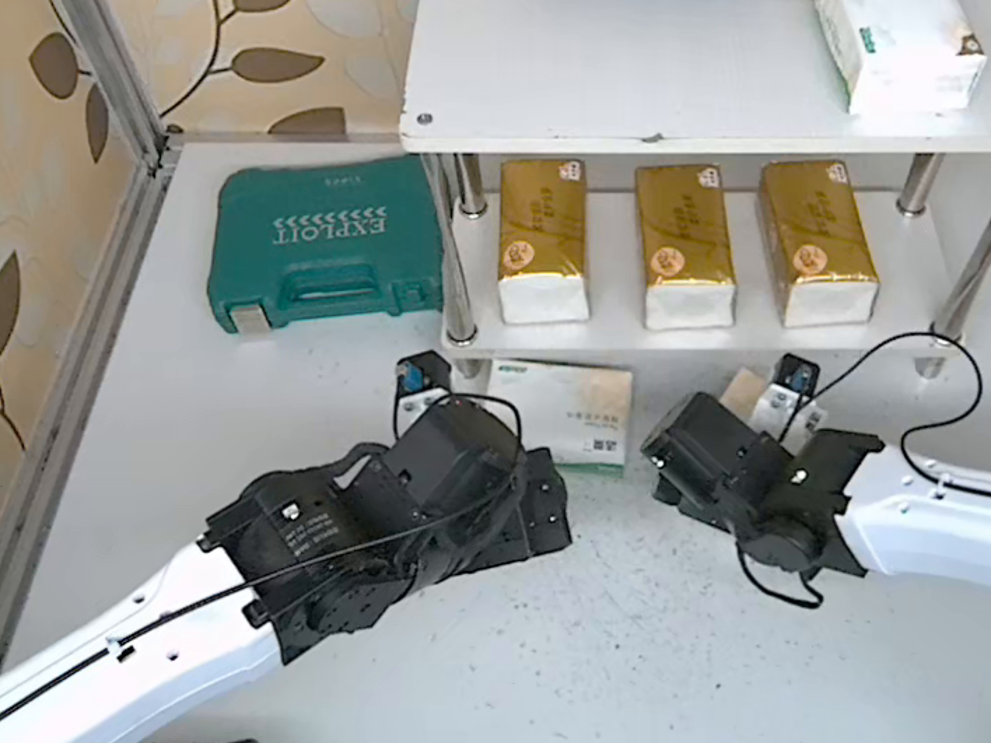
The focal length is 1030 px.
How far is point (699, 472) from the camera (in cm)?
69.5
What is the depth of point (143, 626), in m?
0.472
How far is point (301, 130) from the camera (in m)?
1.253
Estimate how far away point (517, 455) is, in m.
0.570
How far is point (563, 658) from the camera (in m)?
0.857
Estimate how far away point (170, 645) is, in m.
0.470
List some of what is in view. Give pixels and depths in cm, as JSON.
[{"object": "white two-tier shelf", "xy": [622, 74], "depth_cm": 79.6}, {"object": "green plastic tool case", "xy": [332, 238], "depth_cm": 107.0}]
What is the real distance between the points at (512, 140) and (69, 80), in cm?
63.5
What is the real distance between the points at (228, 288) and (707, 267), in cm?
48.3
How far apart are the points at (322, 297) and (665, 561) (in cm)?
44.7
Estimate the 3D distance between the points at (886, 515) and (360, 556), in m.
0.291
